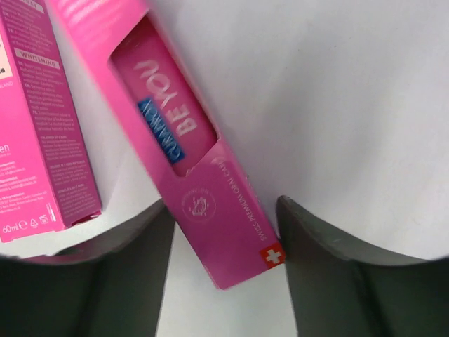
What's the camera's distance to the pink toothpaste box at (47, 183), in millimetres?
Approx. 126 mm.

